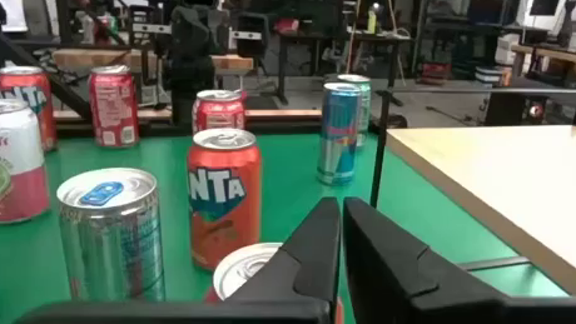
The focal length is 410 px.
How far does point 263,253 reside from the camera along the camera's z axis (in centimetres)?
19.0

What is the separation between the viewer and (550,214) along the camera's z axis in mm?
208

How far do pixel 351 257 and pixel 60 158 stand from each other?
2.026 ft

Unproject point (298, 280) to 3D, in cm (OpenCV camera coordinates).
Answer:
(0.2, 1.8, 6.4)

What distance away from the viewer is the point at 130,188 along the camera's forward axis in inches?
9.64

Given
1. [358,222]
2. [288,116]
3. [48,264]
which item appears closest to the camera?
[358,222]

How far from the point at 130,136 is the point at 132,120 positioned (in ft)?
0.09

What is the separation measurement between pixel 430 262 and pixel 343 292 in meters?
0.29

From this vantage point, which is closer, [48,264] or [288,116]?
[48,264]

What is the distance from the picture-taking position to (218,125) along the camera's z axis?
0.49 metres

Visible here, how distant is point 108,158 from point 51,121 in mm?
109

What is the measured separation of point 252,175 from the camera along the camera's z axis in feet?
1.15

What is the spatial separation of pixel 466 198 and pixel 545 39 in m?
4.05

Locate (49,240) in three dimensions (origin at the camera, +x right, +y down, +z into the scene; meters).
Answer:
(-0.236, 0.078, 0.417)

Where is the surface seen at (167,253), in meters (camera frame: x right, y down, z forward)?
(-0.118, 0.089, 0.408)

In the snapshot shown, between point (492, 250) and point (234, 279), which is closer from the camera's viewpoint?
point (234, 279)

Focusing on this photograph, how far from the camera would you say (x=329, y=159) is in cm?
55.8

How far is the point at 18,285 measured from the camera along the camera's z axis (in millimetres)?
355

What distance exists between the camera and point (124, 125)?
0.65 meters

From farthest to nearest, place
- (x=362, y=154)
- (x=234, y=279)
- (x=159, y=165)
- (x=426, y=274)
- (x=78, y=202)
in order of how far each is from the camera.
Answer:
(x=362, y=154) → (x=159, y=165) → (x=78, y=202) → (x=234, y=279) → (x=426, y=274)

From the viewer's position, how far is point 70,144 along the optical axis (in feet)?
2.15

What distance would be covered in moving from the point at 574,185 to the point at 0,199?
1.654 feet

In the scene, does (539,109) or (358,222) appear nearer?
(358,222)
